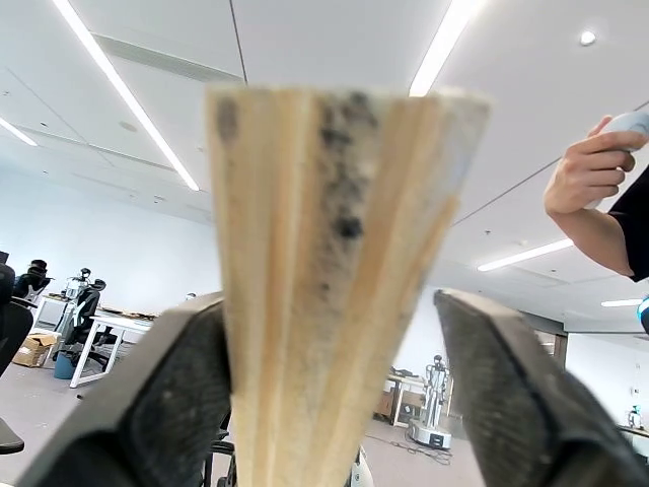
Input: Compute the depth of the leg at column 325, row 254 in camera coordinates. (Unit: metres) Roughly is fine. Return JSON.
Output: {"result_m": 0.06}
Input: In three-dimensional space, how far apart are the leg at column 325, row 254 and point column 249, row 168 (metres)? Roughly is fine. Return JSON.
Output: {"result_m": 0.02}
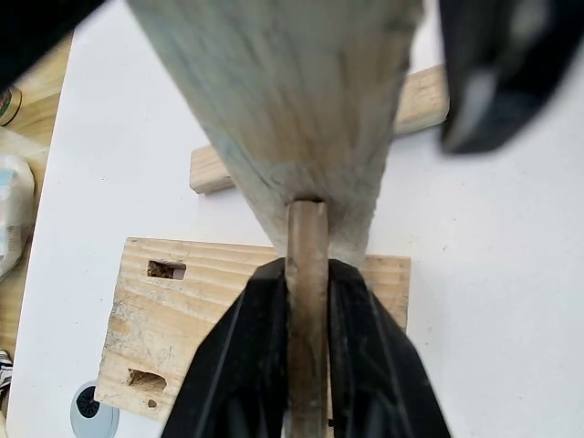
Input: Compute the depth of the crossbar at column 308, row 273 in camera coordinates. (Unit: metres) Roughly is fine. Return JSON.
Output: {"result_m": 0.08}
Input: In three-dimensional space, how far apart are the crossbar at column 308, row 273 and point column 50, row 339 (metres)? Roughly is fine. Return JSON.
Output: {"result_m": 0.30}
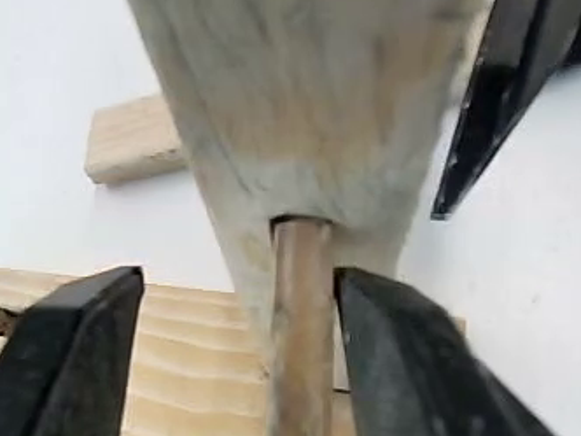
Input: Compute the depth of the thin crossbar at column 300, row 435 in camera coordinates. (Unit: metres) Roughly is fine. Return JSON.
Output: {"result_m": 0.09}
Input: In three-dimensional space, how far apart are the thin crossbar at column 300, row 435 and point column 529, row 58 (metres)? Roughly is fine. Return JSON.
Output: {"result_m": 0.11}
